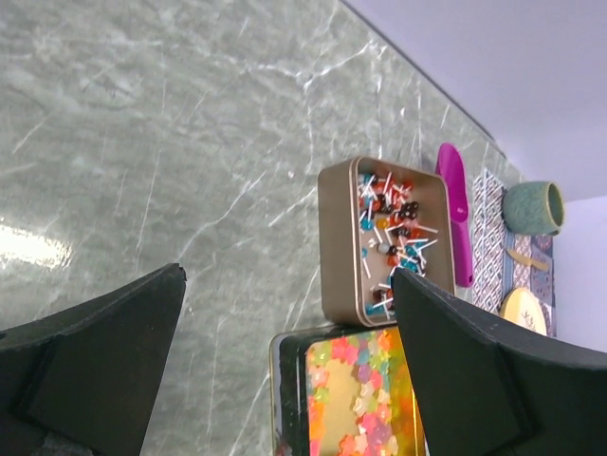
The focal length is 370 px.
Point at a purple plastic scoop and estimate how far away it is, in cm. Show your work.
Location: (450, 165)
Edges: (445, 143), (471, 284)
Size in pixels = √((471 - 445)² + (284 - 143)²) = 143 px
Actual size ≈ 22.5 cm
Depth = focal length × actual size / size in pixels = 370 × 22.5 / 143 = 58.2 cm
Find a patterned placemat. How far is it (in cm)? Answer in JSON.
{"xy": [498, 275], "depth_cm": 70.0}
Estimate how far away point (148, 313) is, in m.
0.12
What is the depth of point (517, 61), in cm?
57.3
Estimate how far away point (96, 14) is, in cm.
30.3
